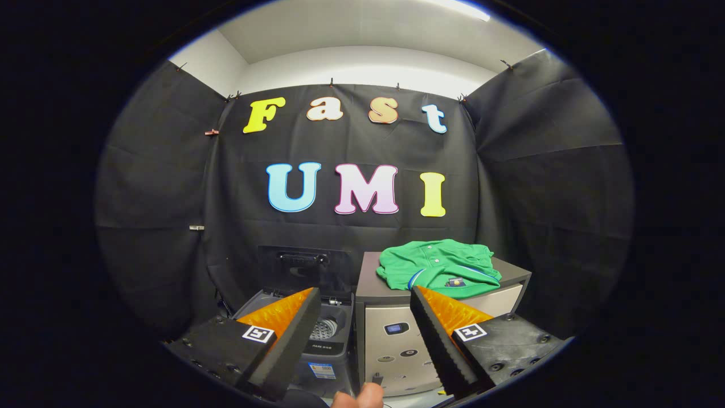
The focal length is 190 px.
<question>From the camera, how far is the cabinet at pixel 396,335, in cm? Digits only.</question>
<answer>27.7</answer>
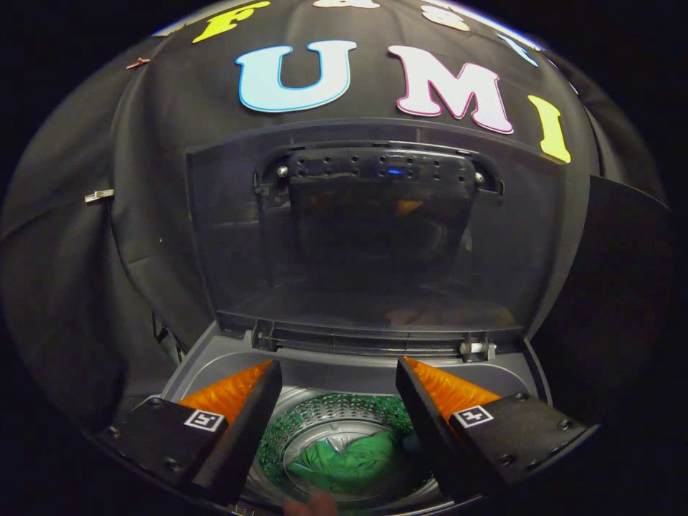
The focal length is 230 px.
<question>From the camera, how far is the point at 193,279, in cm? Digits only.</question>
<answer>64.1</answer>
